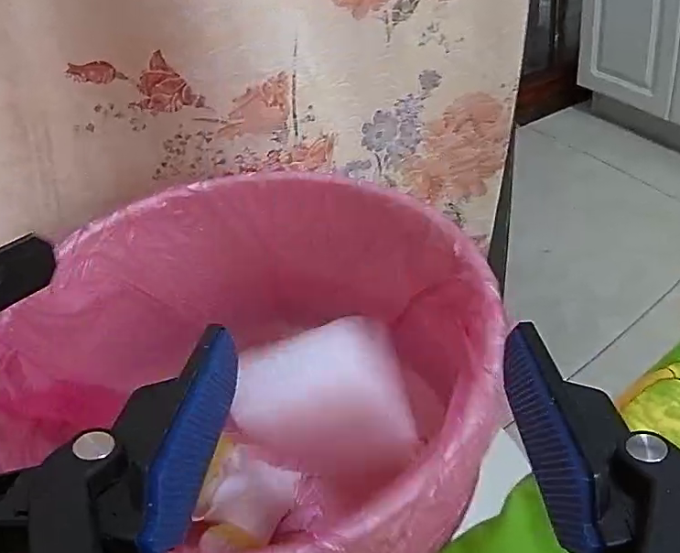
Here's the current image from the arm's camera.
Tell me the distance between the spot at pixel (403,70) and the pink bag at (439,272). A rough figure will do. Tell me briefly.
They're about 24 cm apart.
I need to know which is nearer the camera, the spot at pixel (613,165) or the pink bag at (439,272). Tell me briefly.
The nearer one is the pink bag at (439,272).
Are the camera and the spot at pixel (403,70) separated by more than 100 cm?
no
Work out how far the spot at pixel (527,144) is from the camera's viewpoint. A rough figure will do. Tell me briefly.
Roughly 170 cm from the viewpoint.
